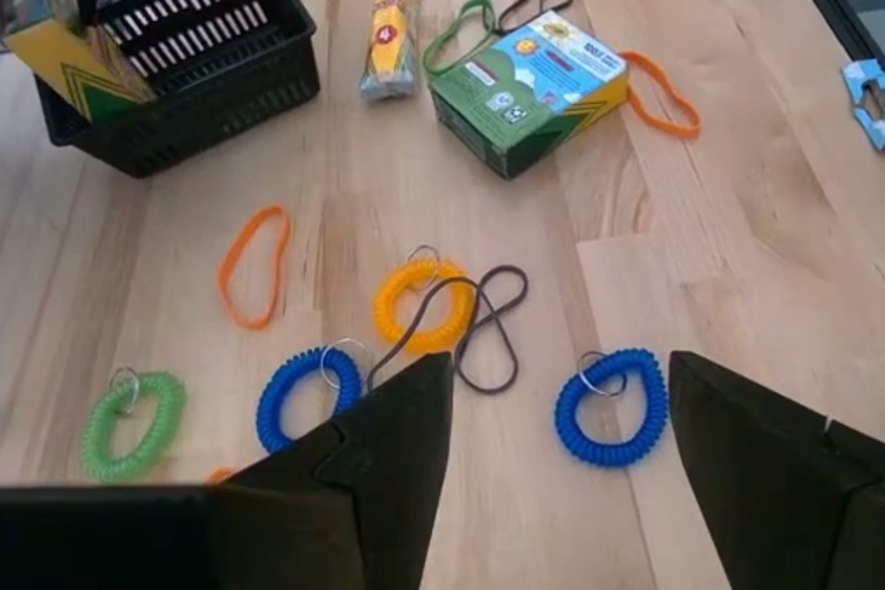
What lateral correction lines the TCP up with the yellow coil near 406,280? I need it in centimeters. Tell me briefly.
Maybe 6.7 cm to the left.
Should the end effector go left or right so it's aligned with the yellow-and-green crayon box near 70,52? Tell me briefly.
Easy: left.
Relative move from jaws to the green coil near 110,469? I need it in centimeters. Answer in a sentence.
It's 20.1 cm to the left, 11.7 cm down and 11.9 cm forward.
The small yellow packet near 391,77: nearer than 19 cm to the end effector's fingertips? Yes or no?
no
